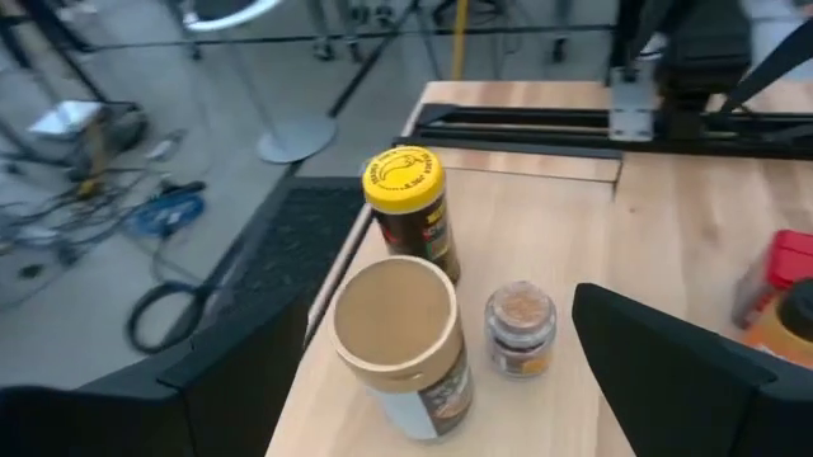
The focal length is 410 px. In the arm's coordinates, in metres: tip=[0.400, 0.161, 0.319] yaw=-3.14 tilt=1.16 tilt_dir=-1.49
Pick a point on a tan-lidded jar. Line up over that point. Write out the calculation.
Tan-lidded jar: pixel (394, 292)
Going straight down, the gripper lands: below the image
Offset right in the image ≈ -0.029 m
Offset up in the image ≈ 0.054 m
Image right, in the arm's axes = (cos(yaw), sin(yaw)) = (cos(-3.14), sin(-3.14)) = (-1.000, -0.002)
Image up, in the arm's axes = (-sin(yaw), cos(yaw)) = (0.002, -1.000)
Move = offset right · image right + offset up · image up = -0.029 · (-1.000, -0.002) + 0.054 · (0.002, -1.000) = (0.029, -0.054) m
New position = tip + move = (0.400, 0.161) + (0.029, -0.054) = (0.429, 0.107) m
Distance to move = √(0.029² + (-0.054)²) = 0.061 m
Lined up already (within 0.02 m)? 0.061 ≥ 0.02, so no
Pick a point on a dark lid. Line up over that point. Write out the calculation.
Dark lid: pixel (792, 312)
Going straight down, the gripper lands: below the image
Offset right in the image ≈ 0.233 m
Offset up in the image ≈ 0.108 m
Image right, in the arm's axes = (cos(yaw), sin(yaw)) = (cos(-3.14), sin(-3.14)) = (-1.000, -0.002)
Image up, in the arm's axes = (-sin(yaw), cos(yaw)) = (0.002, -1.000)
Move = offset right · image right + offset up · image up = 0.233 · (-1.000, -0.002) + 0.108 · (0.002, -1.000) = (-0.233, -0.108) m
New position = tip + move = (0.400, 0.161) + (-0.233, -0.108) = (0.167, 0.053) m
Distance to move = √((-0.233)² + (-0.108)²) = 0.257 m
Lined up already (within 0.02 m)? 0.257 ≥ 0.02, so no
